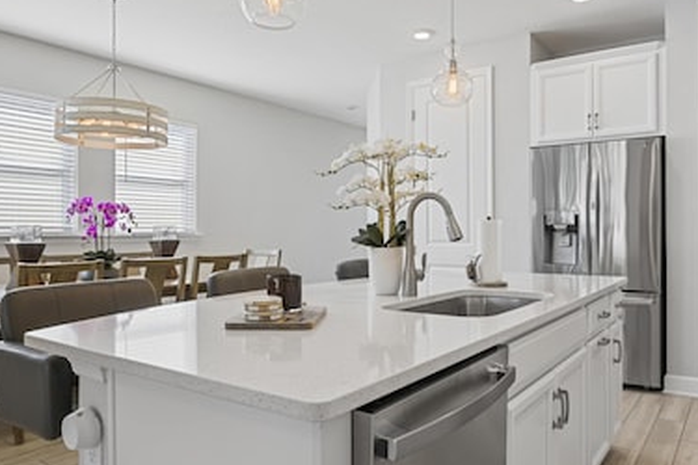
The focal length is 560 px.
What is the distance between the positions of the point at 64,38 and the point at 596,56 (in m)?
4.18

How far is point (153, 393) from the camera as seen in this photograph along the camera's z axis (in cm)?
112

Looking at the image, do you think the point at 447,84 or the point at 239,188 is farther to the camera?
the point at 239,188

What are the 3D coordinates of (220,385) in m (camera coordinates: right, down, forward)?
(-0.21, 0.25, 0.94)

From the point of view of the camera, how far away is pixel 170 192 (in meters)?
5.83

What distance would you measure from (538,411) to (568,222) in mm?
2721

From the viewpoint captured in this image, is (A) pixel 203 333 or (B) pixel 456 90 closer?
(A) pixel 203 333

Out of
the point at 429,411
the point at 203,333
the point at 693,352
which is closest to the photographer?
the point at 429,411

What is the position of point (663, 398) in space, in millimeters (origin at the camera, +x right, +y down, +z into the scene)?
(2060, 1086, 3564)

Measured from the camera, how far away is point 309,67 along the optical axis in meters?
5.45

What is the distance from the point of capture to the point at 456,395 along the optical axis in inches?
45.2

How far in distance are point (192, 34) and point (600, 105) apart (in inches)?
126

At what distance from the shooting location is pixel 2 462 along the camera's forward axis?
8.94ft

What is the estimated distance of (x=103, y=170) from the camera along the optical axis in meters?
5.21

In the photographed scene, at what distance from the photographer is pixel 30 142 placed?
474 cm

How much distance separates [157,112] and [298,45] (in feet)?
5.04

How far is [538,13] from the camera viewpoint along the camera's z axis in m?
3.99

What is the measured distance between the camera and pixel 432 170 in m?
4.81

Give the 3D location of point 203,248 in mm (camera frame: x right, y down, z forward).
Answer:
(-1551, 165, 6110)

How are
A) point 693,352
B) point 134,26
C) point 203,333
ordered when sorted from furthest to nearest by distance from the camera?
point 134,26
point 693,352
point 203,333

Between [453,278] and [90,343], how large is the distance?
76.5 inches

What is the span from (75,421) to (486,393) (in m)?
0.88

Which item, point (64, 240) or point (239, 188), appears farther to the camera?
point (239, 188)
